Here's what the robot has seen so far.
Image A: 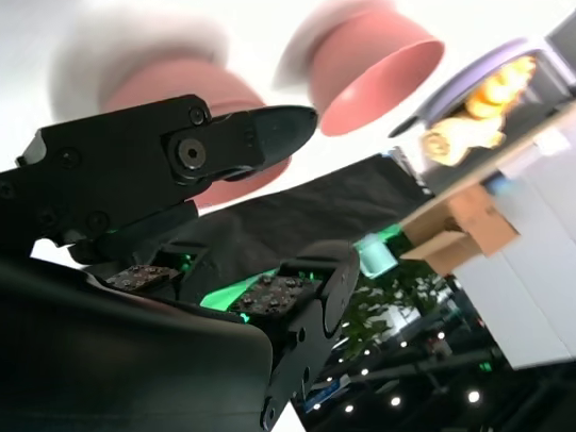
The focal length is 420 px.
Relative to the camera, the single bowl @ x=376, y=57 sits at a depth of 286 mm.
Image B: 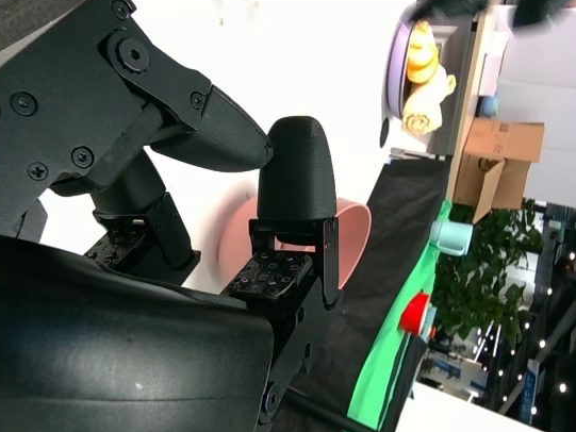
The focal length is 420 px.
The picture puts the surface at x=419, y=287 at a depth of 1021 mm.
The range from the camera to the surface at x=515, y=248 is 3655 mm.
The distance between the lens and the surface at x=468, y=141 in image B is 1885 mm.
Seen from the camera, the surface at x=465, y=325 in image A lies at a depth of 4827 mm.
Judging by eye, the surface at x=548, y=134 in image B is 2050 mm from the camera.
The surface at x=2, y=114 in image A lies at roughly 243 mm from the camera.
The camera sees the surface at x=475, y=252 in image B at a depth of 3679 mm.
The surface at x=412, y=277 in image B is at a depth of 973 mm.
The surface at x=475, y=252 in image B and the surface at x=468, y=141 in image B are 2084 mm apart.
